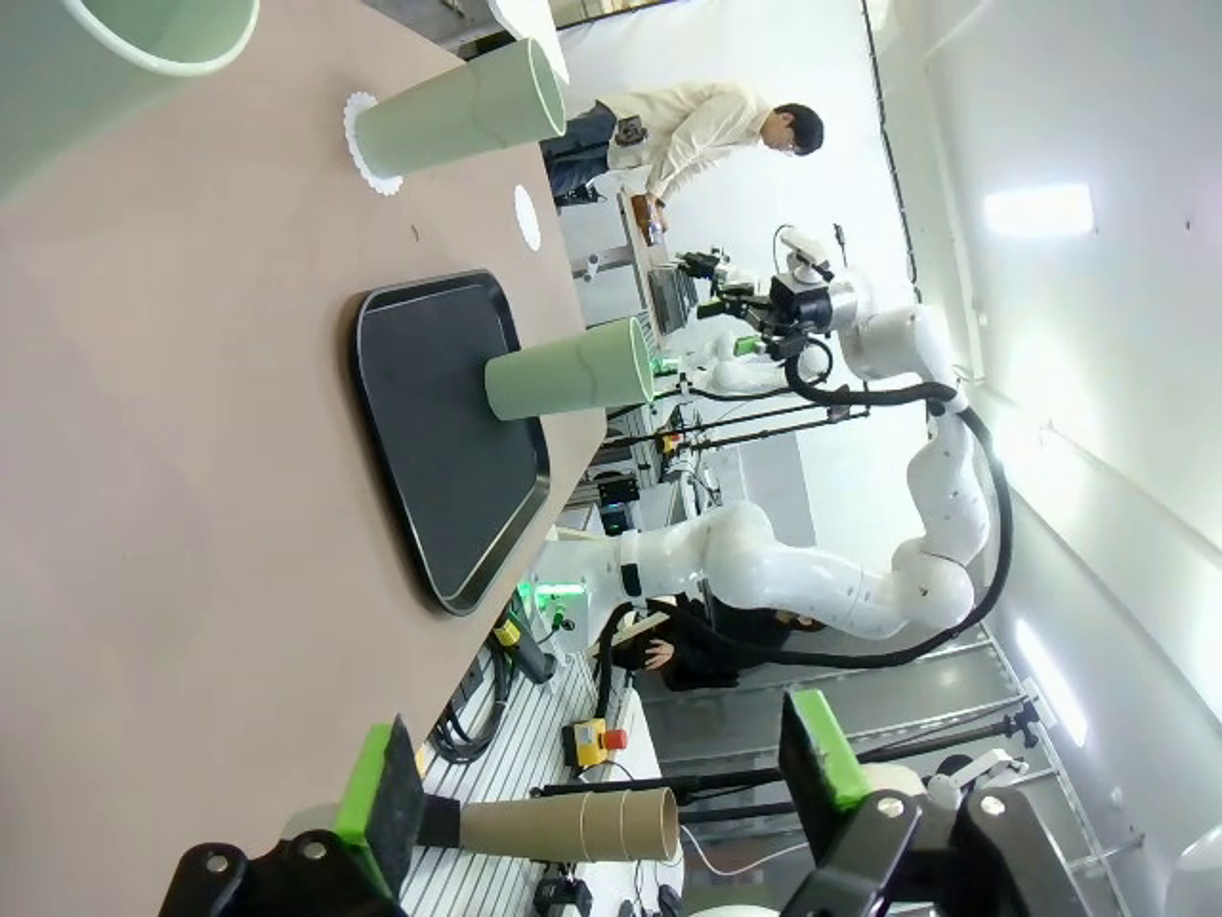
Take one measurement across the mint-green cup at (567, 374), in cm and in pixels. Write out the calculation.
Actual size ≈ 6.7 cm
Edge pixels: (562, 341), (574, 409)
Size in pixels = √((574 - 562)² + (409 - 341)²) = 69 px
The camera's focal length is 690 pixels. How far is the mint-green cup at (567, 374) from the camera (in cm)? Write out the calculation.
Depth = focal length × actual size / size in pixels = 690 × 6.7 / 69 = 67.0 cm
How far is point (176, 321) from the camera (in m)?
0.30
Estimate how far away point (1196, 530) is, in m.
1.87
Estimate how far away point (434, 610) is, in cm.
51.4
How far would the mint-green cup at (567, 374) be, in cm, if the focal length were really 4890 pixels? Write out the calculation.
Depth = focal length × actual size / size in pixels = 4890 × 6.7 / 69 = 474.8 cm
